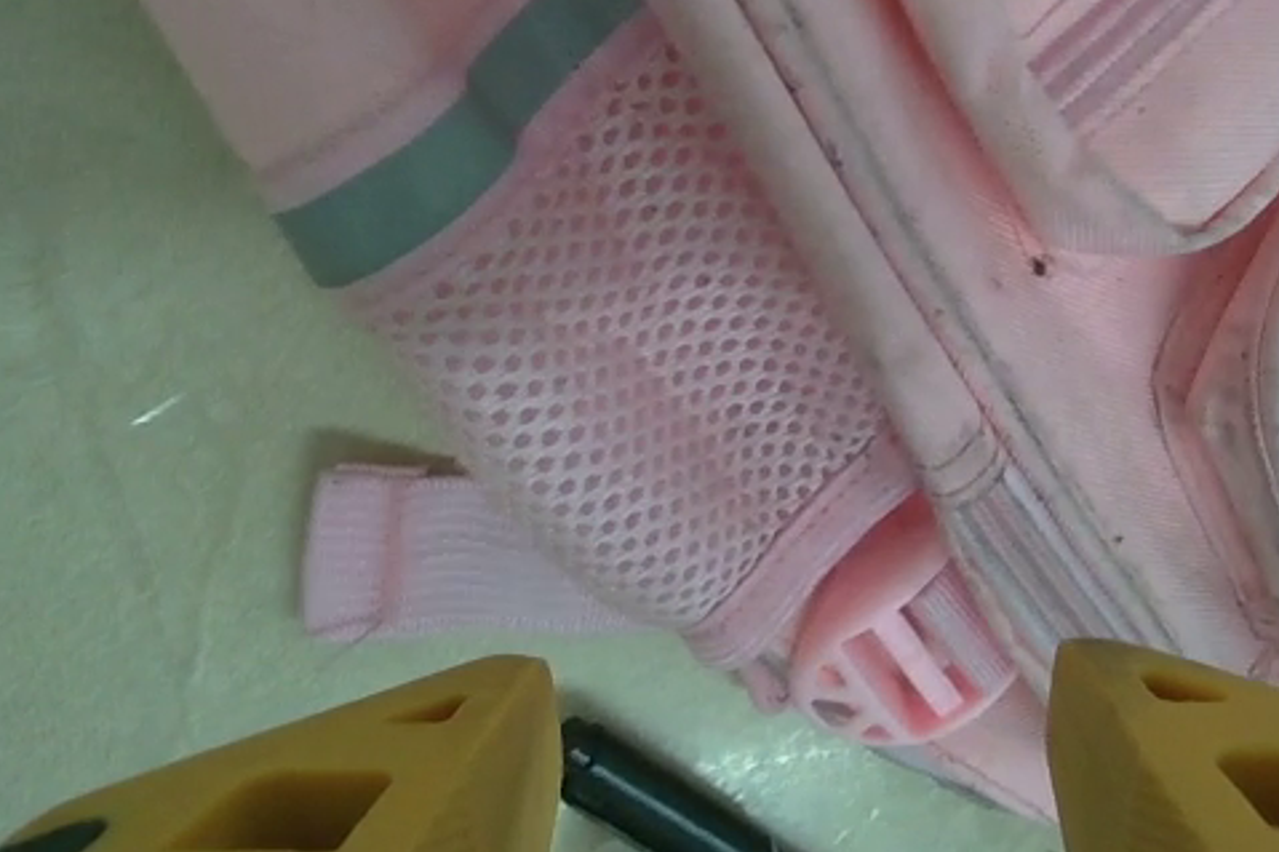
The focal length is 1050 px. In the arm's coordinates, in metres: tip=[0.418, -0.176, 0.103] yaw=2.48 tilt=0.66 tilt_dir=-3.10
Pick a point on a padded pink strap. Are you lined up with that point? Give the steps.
Padded pink strap: at (412, 556)
Spot straight below the gripper: (536, 510)
Offset right in the picture ≈ -0.019 m
Offset up in the picture ≈ -0.005 m
Picture right, in the arm's axes = (cos(yaw), sin(yaw)) = (cos(2.48), sin(2.48)) = (-0.789, 0.614)
Picture up, in the arm's axes = (-sin(yaw), cos(yaw)) = (-0.614, -0.789)
Move = offset right · picture right + offset up · picture up = -0.019 · (-0.789, 0.614) + (-0.005) · (-0.614, -0.789) = (0.018, -0.008) m
Target = tip + move = (0.418, -0.176) + (0.018, -0.008) = (0.436, -0.184) m
Distance to move = √(0.018² + (-0.008)²) = 0.01970 m
Lined up (within 0.02 m)? 0.01970 < 0.02, so yes
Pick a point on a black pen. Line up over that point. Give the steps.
Black pen: at (615, 783)
Spot straight below the gripper: (536, 510)
Offset right in the picture ≈ 0.011 m
Offset up in the picture ≈ -0.047 m
Picture right, in the arm's axes = (cos(yaw), sin(yaw)) = (cos(2.48), sin(2.48)) = (-0.789, 0.614)
Picture up, in the arm's axes = (-sin(yaw), cos(yaw)) = (-0.614, -0.789)
Move = offset right · picture right + offset up · picture up = 0.011 · (-0.789, 0.614) + (-0.047) · (-0.614, -0.789) = (0.020, 0.044) m
Target = tip + move = (0.418, -0.176) + (0.020, 0.044) = (0.438, -0.132) m
Distance to move = √(0.020² + 0.044²) = 0.048 m
Lined up before the move (within 0.02 m)? 0.048 ≥ 0.02, so no
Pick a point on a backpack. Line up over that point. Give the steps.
Backpack: at (965, 177)
Spot straight below the gripper: (536, 510)
Offset right in the picture ≈ 0.033 m
Offset up in the picture ≈ 0.049 m
Picture right, in the arm's axes = (cos(yaw), sin(yaw)) = (cos(2.48), sin(2.48)) = (-0.789, 0.614)
Picture up, in the arm's axes = (-sin(yaw), cos(yaw)) = (-0.614, -0.789)
Move = offset right · picture right + offset up · picture up = 0.033 · (-0.789, 0.614) + 0.049 · (-0.614, -0.789) = (-0.056, -0.018) m
Target = tip + move = (0.418, -0.176) + (-0.056, -0.018) = (0.362, -0.194) m
Distance to move = √((-0.056)² + (-0.018)²) = 0.059 m
Lined up before the move (within 0.02 m)? 0.059 ≥ 0.02, so no
